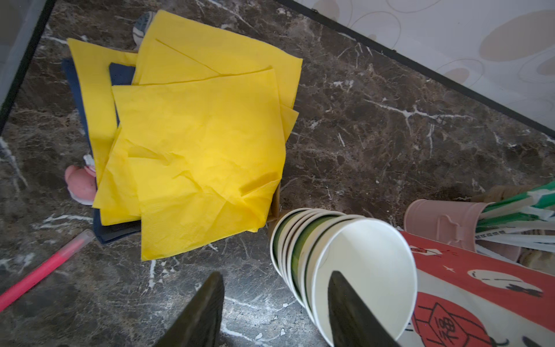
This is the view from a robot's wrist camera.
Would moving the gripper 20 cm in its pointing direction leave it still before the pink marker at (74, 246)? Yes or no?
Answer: No
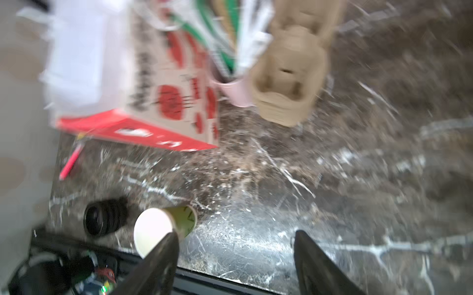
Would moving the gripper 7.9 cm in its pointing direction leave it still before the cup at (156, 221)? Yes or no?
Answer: Yes
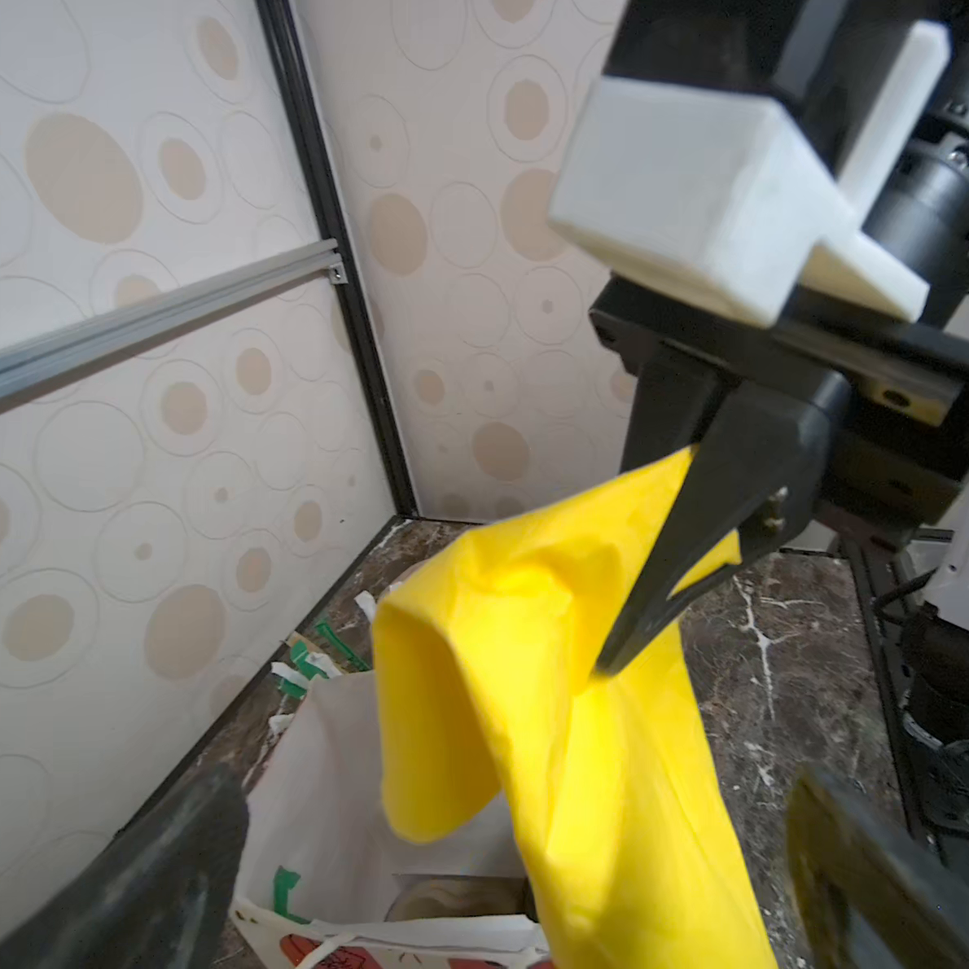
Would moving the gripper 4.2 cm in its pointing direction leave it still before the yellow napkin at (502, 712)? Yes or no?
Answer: No
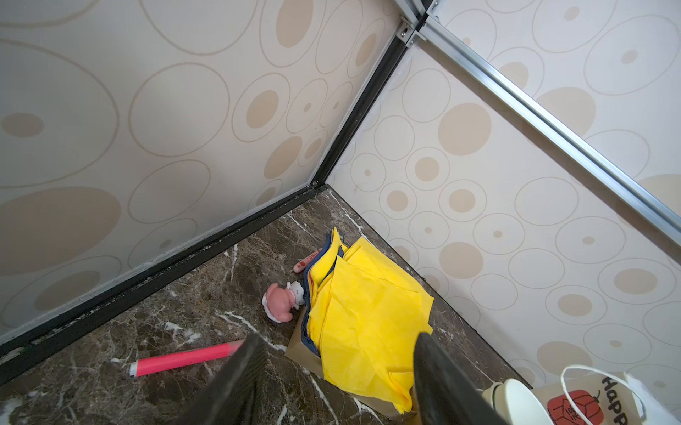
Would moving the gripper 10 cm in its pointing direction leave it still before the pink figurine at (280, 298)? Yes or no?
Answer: Yes
